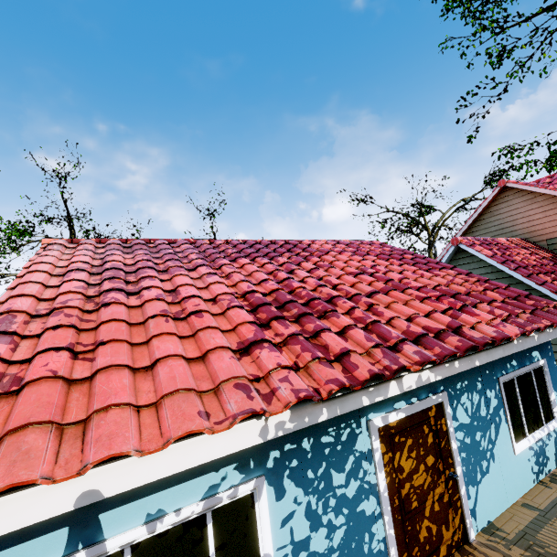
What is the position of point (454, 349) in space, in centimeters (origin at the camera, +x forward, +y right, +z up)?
(419, 251, -102)

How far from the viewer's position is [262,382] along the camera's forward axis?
3.21m

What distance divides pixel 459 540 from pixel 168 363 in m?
5.22

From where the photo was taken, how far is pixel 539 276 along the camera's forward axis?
9.65 metres

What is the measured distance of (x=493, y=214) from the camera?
1477 cm

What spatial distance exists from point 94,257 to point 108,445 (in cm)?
487

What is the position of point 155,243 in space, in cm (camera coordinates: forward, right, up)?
(753, -315, 89)

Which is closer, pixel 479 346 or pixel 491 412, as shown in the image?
pixel 479 346

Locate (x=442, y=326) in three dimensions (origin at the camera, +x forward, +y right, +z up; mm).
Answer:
(4884, 2732, -793)

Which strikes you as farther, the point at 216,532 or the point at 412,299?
the point at 412,299

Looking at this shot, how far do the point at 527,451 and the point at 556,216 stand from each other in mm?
11723

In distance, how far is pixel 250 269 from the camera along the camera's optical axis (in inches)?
248

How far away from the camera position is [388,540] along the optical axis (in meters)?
3.91

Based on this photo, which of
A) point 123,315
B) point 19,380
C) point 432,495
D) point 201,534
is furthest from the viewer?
point 432,495

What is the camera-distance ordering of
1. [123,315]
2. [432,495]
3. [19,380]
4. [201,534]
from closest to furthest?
[19,380] < [201,534] < [123,315] < [432,495]

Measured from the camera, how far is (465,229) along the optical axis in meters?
15.8

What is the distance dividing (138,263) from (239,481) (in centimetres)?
429

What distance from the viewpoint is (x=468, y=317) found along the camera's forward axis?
5.32m

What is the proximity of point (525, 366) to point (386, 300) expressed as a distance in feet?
11.5

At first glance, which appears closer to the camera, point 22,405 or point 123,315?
point 22,405

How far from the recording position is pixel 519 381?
604cm

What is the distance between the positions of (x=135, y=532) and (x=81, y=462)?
1125 millimetres

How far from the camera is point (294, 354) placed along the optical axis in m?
3.73
